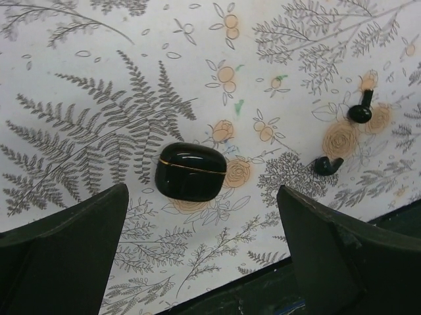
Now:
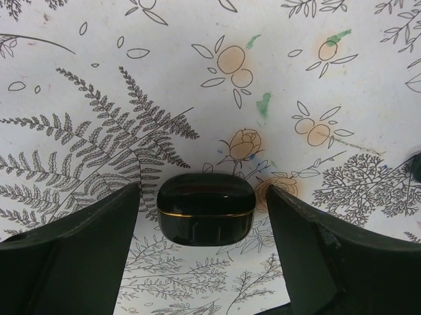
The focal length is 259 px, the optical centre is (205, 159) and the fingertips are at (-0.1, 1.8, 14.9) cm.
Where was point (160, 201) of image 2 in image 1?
[164, 155]
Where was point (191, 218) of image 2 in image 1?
[187, 169]
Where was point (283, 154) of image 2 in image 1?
[244, 143]
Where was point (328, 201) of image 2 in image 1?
[267, 185]
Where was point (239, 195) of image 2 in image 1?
[220, 162]
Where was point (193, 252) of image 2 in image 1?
[166, 218]
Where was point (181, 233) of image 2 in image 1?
[173, 185]
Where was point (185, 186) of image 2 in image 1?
[183, 147]
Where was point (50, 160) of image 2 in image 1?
[81, 114]
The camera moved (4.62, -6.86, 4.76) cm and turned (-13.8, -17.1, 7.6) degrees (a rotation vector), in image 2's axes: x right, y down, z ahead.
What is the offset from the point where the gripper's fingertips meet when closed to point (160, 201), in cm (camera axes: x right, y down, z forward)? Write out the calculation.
In image 1: (164, 155)
Lens distortion: small
With the camera's turn undone = (164, 155) rotated by (13.8, 17.1, -7.6) degrees = (238, 91)
Disparity in y = 91 - 201 = -110 px
Pixels from centre = 91 - 159 = -68 px
Depth = (focal length * move down - pixels from centre * move ahead) / disparity = (259 * (-6.86) - (-68) * 4.76) / (-110) = (-1776.74 - (-323.68)) / (-110) = -1453.06 / (-110) = 13.2 cm
Right of the camera = (x - centre x) * depth / focal length = (160 - 205) * 13.2 / 259 = -2.3 cm
Down from the camera = (y - centre y) * depth / focal length = (201 - 159) * 13.2 / 259 = 2.1 cm
From the fingertips = (right, down, depth) - fingertips = (-2.3, 2.1, 13.2) - (-0.1, 1.8, 14.9) = (-2.2, 0.3, -1.7) cm
Between the fingers? maybe
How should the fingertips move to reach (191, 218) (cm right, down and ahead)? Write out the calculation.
In image 1: (187, 169)
Lens distortion: small
With the camera's turn undone = (187, 169) rotated by (13.8, 17.1, -7.6) degrees = (263, 102)
Disparity in y = 102 - 218 = -116 px
Pixels from centre = 102 - 159 = -57 px
Depth = (focal length * move down - pixels from centre * move ahead) / disparity = (259 * (-6.86) - (-57) * 4.76) / (-116) = (-1776.74 - (-271.32)) / (-116) = -1505.42 / (-116) = 13.0 cm
Right of the camera = (x - centre x) * depth / focal length = (191 - 205) * 13.0 / 259 = -0.7 cm
Down from the camera = (y - centre y) * depth / focal length = (218 - 159) * 13.0 / 259 = 3.0 cm
From the fingertips = (right, down, depth) - fingertips = (-0.7, 3.0, 13.0) - (-0.1, 1.8, 14.9) = (-0.6, 1.2, -1.9) cm
Between the fingers? yes
